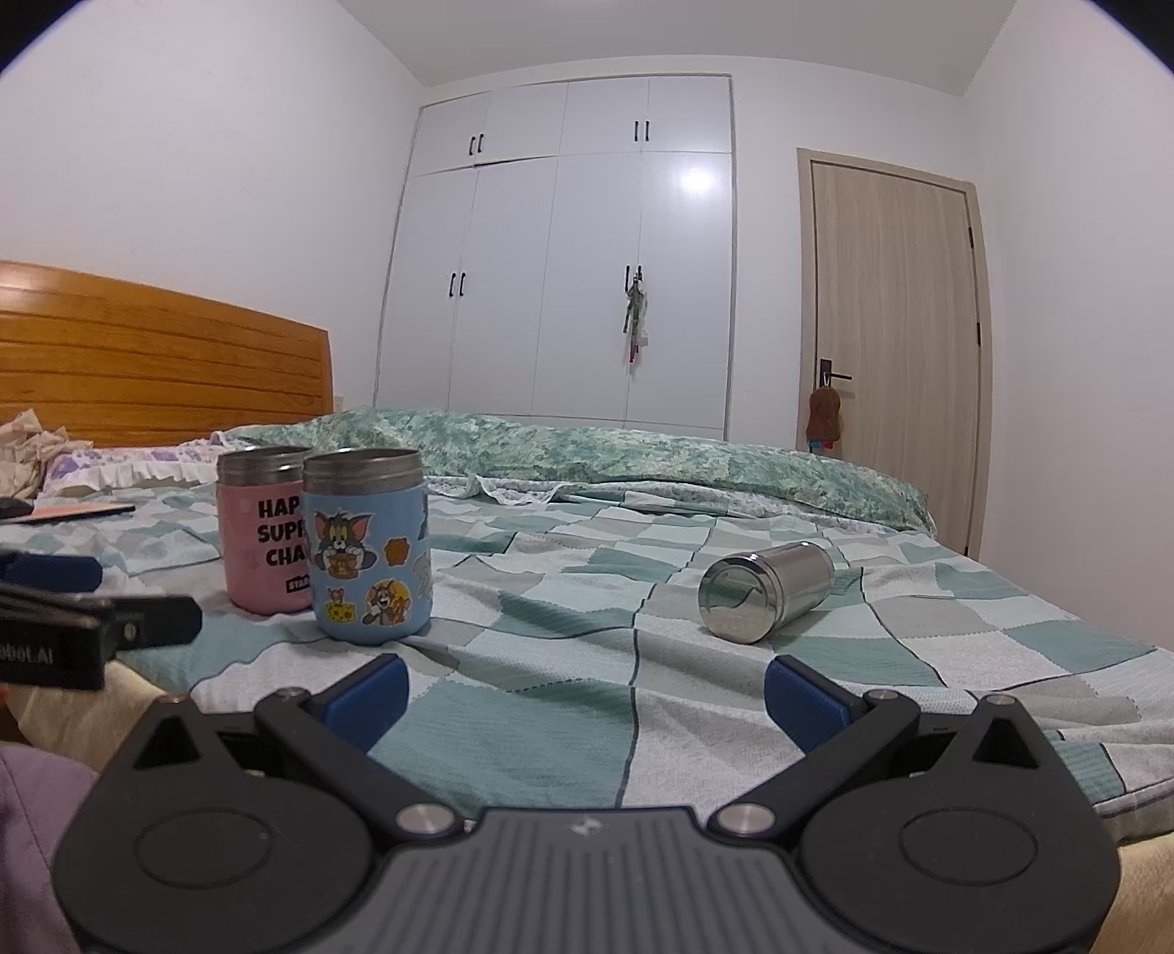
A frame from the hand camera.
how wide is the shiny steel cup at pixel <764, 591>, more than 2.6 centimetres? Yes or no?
yes
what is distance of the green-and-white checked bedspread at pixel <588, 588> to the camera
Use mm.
about 479 millimetres
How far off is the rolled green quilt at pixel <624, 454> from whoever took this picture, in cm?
about 117.7 centimetres
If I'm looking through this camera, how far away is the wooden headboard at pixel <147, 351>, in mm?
about 1197 millimetres
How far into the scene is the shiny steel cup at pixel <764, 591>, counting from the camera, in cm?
about 35.6 centimetres
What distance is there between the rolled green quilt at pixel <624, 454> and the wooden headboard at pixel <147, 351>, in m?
about 1.486 metres
